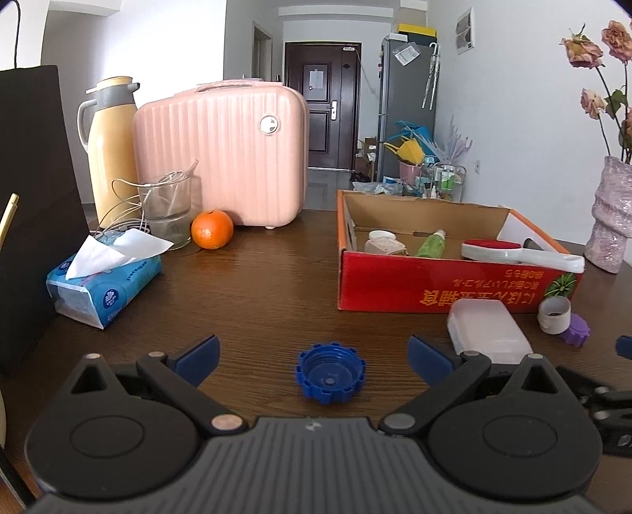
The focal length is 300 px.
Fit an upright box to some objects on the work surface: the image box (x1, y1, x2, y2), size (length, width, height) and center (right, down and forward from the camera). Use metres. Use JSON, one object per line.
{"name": "blue plastic gear cap", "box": [295, 342, 366, 405], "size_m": [0.054, 0.052, 0.022], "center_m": [0.012, 0.094, 0.219]}

